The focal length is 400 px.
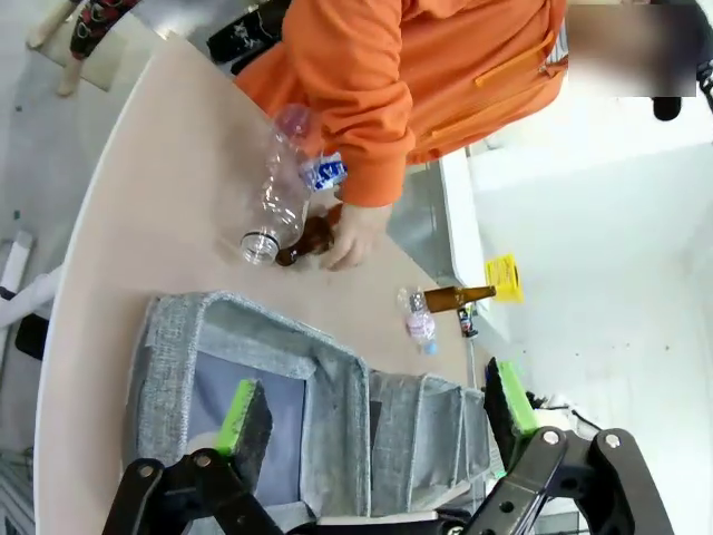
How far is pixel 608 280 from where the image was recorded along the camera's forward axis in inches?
122.98

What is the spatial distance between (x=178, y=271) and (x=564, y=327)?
11.451 feet

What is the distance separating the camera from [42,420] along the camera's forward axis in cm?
21.2

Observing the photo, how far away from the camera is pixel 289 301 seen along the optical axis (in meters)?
0.510

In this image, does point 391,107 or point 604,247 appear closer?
point 391,107

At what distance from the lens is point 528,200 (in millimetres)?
2203

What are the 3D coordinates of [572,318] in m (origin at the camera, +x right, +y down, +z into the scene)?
(1.878, 0.388, 3.192)

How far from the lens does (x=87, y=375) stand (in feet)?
0.839

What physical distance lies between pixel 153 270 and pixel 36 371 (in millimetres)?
818

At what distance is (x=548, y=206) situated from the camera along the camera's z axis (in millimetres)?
2266

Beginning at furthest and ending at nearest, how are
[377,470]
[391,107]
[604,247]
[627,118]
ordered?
[604,247] → [627,118] → [377,470] → [391,107]

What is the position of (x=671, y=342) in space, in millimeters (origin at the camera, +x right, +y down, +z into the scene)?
(2677, 588, 2679)

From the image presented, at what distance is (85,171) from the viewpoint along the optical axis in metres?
1.020

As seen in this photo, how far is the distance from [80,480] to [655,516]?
0.335 meters

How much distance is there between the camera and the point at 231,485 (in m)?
0.087

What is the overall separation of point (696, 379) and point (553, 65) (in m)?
3.408

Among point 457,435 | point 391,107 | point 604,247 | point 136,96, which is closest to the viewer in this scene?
point 136,96

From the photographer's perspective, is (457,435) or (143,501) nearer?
(143,501)

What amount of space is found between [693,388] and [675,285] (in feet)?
3.029

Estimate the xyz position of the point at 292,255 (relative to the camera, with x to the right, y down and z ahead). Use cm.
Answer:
(-8.1, -2.2, 49.4)

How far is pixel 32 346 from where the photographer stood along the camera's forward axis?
2.538 feet

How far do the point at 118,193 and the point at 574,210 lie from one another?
8.378 ft
